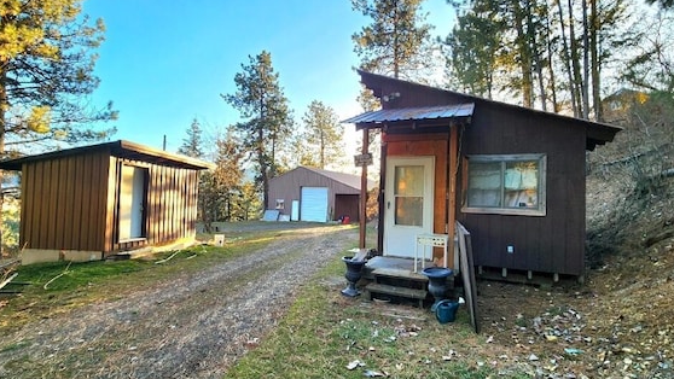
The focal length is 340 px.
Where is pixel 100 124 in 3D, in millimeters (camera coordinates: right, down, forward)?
(-6642, -1820, 9907)

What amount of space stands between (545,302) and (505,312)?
824mm

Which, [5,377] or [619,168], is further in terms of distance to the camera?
[619,168]

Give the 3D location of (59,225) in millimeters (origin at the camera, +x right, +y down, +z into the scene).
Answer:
(-6069, 786, 7712)

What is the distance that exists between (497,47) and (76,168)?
13.5 metres

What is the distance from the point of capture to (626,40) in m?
9.72

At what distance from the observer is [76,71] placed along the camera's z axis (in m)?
9.38

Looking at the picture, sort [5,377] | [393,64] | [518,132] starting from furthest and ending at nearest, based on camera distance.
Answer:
[393,64] > [518,132] > [5,377]

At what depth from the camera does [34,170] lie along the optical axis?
25.9 feet

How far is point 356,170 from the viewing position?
3710 cm

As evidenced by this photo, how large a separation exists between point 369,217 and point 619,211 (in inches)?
583

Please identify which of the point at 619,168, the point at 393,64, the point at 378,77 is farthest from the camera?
the point at 393,64

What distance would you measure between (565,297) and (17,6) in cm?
1095

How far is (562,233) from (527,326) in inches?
83.7

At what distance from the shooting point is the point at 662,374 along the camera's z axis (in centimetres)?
274

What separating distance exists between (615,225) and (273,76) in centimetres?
2445

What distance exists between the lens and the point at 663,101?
285 inches

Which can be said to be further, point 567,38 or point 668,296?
point 567,38

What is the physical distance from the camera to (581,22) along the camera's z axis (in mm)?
10769

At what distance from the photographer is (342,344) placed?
353 centimetres

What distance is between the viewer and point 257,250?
9.64 m

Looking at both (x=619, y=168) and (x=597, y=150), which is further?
(x=597, y=150)

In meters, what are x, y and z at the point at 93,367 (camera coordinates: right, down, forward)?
(-2.26, 1.66, 3.23)
